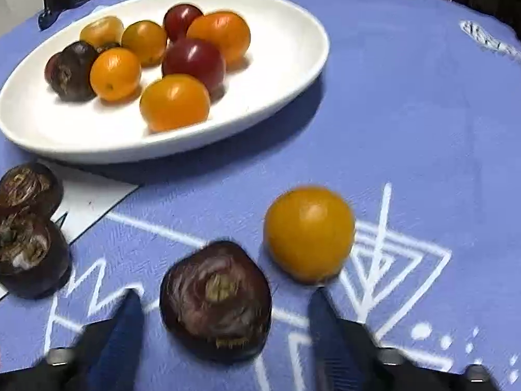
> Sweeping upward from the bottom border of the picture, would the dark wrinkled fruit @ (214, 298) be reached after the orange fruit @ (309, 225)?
No.
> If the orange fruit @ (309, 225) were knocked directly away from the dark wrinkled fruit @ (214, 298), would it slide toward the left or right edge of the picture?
Right.
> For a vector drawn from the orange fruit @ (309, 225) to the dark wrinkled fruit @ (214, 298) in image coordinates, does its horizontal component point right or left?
Left.
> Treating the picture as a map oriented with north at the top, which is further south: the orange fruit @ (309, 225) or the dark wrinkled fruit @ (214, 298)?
The dark wrinkled fruit.
